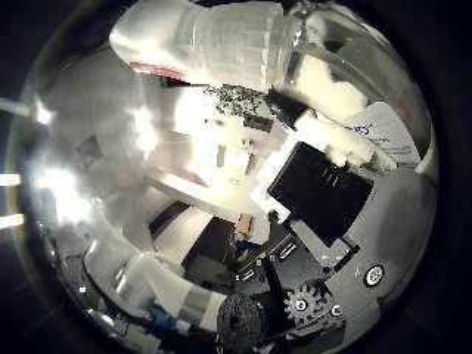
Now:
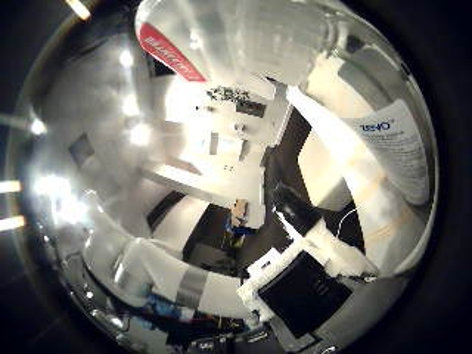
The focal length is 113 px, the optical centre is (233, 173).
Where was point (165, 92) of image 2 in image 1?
[176, 103]
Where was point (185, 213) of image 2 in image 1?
[187, 225]
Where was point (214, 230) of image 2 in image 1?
[216, 244]
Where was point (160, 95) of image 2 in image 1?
[170, 105]
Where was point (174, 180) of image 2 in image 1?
[179, 191]
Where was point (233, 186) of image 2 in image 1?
[239, 200]
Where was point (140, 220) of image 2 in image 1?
[143, 230]
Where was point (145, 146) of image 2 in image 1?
[152, 155]
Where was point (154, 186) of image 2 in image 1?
[158, 195]
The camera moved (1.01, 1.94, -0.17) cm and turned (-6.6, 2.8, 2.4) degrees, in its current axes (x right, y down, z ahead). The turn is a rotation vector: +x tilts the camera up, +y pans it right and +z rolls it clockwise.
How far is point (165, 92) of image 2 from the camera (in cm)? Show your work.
Same point in image 1: (176, 103)
Lens distortion: too large to triangulate
Depth by eye ≈ 264.3 cm
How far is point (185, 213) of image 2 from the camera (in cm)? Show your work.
Same point in image 1: (187, 225)
Lens distortion: too large to triangulate
Depth by eye ≈ 424.4 cm
